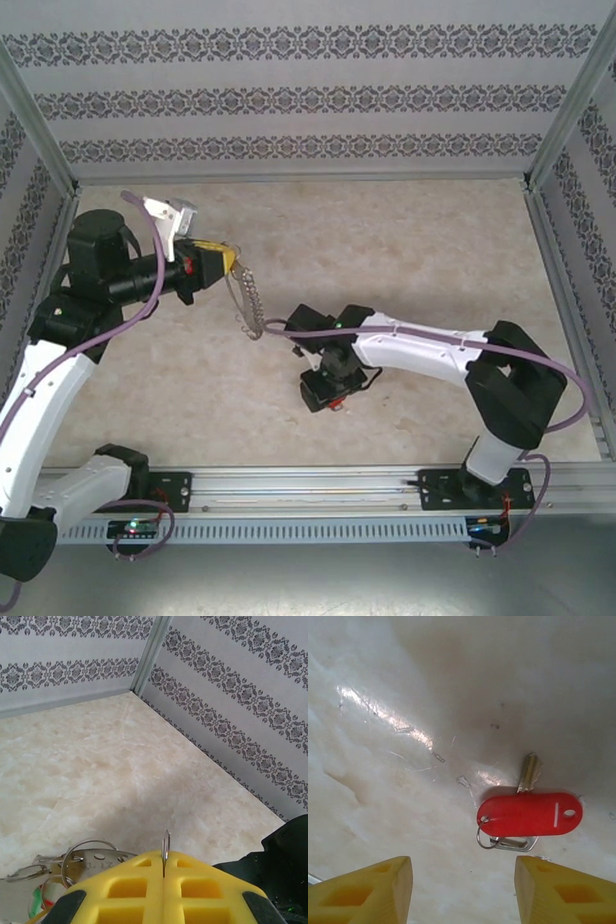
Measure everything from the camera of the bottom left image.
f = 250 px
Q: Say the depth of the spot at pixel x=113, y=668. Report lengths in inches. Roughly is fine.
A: 32 inches
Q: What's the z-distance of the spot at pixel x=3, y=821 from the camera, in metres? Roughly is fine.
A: 0.43 metres
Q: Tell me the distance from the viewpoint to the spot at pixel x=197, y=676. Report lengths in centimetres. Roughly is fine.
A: 82 centimetres
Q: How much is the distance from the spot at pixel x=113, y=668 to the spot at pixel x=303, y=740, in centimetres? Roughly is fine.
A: 62 centimetres
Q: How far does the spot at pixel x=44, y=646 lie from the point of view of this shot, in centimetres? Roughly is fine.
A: 60 centimetres
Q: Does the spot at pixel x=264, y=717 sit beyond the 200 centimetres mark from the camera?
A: No
